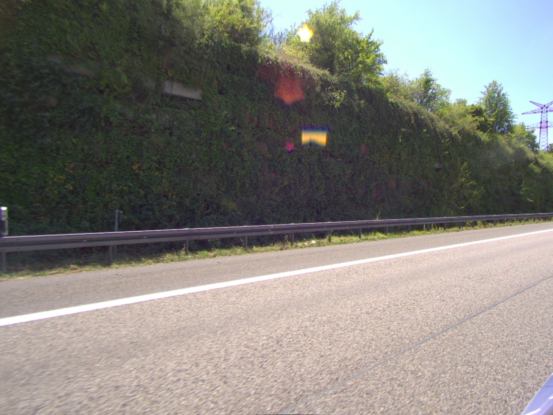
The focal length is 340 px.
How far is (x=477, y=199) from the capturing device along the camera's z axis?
28.4m

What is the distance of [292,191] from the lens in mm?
15605

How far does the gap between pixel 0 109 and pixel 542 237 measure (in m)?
20.9

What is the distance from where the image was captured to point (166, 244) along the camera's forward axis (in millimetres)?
11221

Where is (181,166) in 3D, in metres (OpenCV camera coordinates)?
(-3.52, -1.47, 12.86)

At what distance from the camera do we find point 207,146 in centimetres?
1357

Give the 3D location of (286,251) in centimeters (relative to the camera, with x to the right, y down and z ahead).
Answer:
(30, 130, 1066)

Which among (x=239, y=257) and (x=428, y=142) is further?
(x=428, y=142)

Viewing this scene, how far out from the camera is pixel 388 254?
10023mm

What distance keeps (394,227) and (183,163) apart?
39.5ft

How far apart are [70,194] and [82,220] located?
803mm

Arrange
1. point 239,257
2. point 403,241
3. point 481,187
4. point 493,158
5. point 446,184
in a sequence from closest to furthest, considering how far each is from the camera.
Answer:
point 239,257, point 403,241, point 446,184, point 481,187, point 493,158

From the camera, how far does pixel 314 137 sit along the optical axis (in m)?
17.6

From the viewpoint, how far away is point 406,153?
2266cm

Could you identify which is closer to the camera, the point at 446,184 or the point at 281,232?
the point at 281,232

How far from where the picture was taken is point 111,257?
9.69 m

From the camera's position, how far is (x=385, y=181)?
2075cm

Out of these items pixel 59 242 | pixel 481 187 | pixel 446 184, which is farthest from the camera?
pixel 481 187

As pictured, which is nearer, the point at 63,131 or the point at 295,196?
the point at 63,131

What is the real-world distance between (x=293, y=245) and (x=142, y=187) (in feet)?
18.0

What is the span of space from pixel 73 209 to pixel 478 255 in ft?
39.6

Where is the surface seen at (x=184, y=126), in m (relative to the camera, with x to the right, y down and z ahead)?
(-3.54, -3.02, 13.35)

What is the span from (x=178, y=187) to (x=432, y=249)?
355 inches
